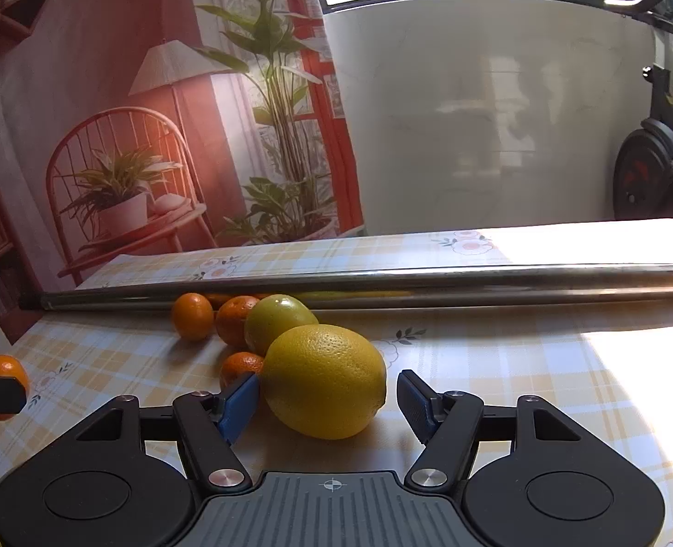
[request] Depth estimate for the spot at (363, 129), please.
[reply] 1197 mm.
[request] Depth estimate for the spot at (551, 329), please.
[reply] 193 mm.
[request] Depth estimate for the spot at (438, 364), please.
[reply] 194 mm.
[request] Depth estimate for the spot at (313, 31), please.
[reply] 869 mm.
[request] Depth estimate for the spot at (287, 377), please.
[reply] 128 mm.
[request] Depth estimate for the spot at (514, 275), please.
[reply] 213 mm.
